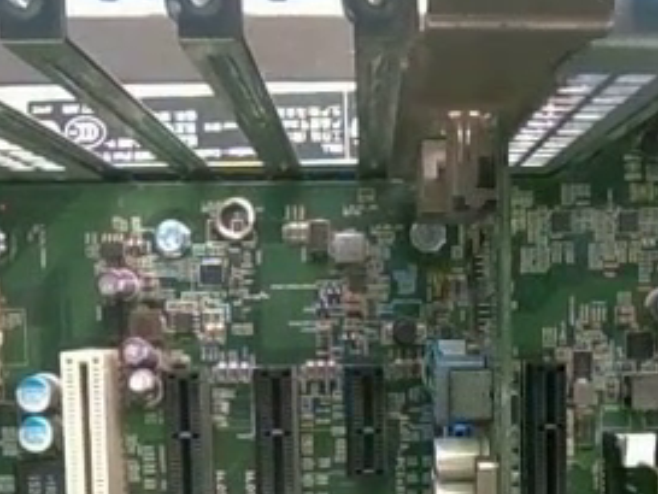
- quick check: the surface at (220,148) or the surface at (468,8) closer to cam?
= surface at (468,8)
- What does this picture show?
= The picture shows a green computer motherboard with expansion slots and electronic components, seen beside the metal bars of its case.
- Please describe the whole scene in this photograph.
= The photograph shows a close view of a green circuit board fitted with black and cream expansion slots, capacitors and many small electronic components. Metal bars run along the top with openings between them, and printed labels are visible beyond. A narrow board with a metal bracket stands upright towards the right.
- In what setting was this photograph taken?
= Inside a computer case
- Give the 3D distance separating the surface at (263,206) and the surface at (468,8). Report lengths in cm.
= 11.7
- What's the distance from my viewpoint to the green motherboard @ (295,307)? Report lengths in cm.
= 22.0
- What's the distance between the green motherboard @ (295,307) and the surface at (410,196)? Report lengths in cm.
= 3.7
